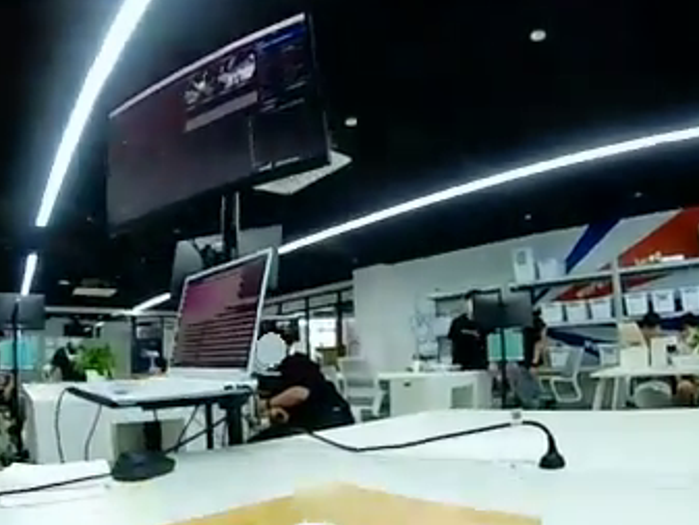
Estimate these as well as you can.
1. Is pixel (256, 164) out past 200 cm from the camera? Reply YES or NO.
NO
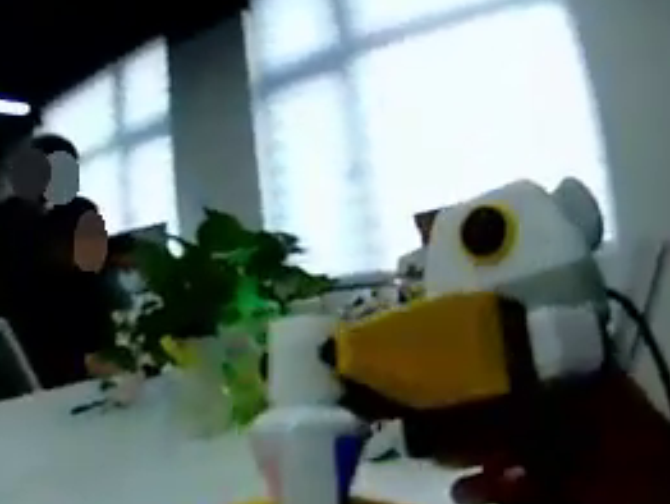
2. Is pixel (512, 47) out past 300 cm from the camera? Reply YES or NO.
NO
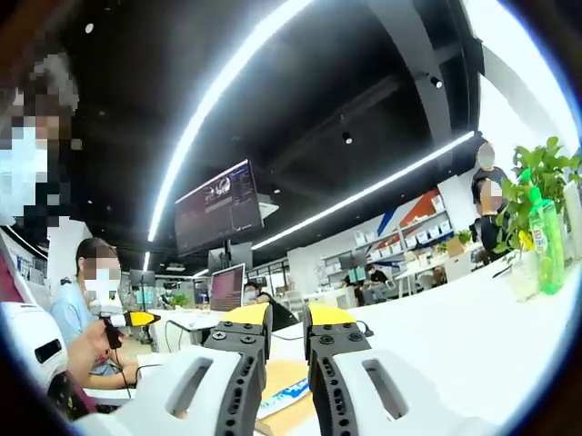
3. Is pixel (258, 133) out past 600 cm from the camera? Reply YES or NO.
NO
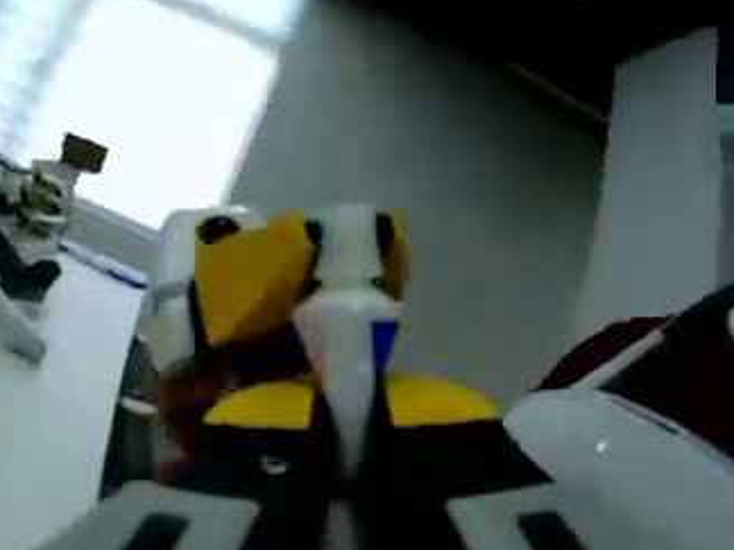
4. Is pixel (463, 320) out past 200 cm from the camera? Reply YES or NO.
YES
